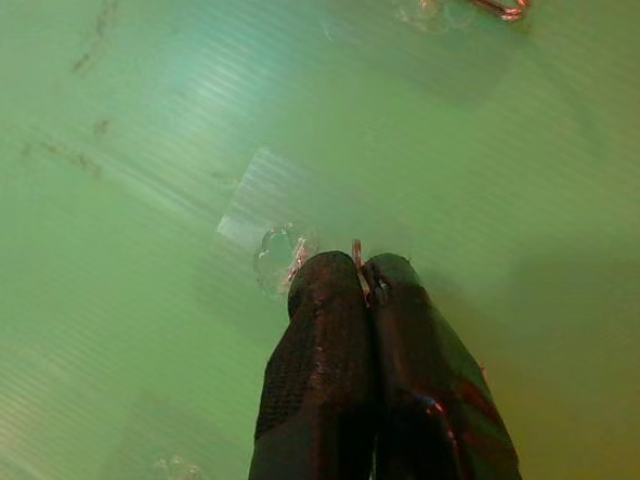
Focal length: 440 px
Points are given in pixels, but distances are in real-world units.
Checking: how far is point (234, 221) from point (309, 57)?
55 millimeters
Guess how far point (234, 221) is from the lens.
137 millimeters
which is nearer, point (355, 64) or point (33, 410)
Point (355, 64)
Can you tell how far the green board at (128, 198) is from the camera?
145 millimeters
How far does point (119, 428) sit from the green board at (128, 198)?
77 millimeters
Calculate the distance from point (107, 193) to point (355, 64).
90 millimeters
